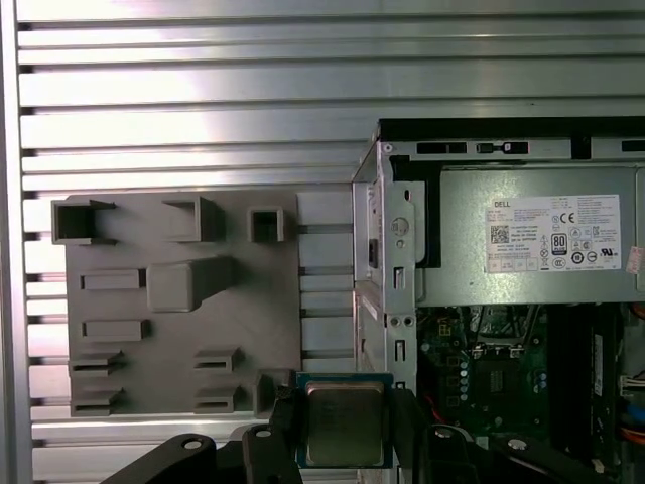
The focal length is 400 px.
(1) How wide should I open the fingers to get around the white label seen at 547,234? Give it in centimeters. Digits only.
Solution: 4.2
(2) Whats the length of the white label seen at 547,234
Give it in centimeters. Digits only.
Solution: 7.6
